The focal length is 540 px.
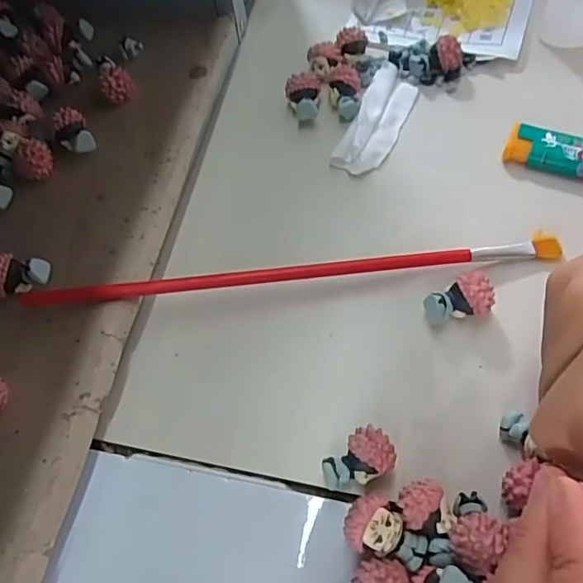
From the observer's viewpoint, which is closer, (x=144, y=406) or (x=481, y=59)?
(x=144, y=406)

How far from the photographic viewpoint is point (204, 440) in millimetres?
229

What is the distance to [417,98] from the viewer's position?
311 millimetres

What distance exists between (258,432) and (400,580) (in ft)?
0.26

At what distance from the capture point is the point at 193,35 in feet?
1.09

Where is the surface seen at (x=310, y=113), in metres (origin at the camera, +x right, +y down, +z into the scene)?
(0.011, -0.100, 0.301)

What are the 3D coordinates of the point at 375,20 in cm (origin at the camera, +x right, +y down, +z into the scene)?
(5.3, -17.3, 34.1)

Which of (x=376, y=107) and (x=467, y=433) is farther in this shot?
(x=376, y=107)

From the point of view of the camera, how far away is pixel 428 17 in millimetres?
343

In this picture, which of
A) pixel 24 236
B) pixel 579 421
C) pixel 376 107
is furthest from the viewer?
pixel 376 107

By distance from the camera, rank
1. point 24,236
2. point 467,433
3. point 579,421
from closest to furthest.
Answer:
point 579,421
point 467,433
point 24,236

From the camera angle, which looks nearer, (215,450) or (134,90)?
(215,450)

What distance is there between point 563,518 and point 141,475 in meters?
0.16

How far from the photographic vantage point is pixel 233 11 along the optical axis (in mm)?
333

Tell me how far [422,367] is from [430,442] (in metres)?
0.03

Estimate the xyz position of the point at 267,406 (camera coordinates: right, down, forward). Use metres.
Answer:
(-0.010, 0.050, 0.233)

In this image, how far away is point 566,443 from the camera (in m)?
0.14

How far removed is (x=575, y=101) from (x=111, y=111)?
265 mm

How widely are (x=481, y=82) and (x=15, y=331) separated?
284 millimetres

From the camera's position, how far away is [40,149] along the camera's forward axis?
276 millimetres

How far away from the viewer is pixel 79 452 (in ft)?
0.72

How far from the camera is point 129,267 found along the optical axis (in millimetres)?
255

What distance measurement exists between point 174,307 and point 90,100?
142mm
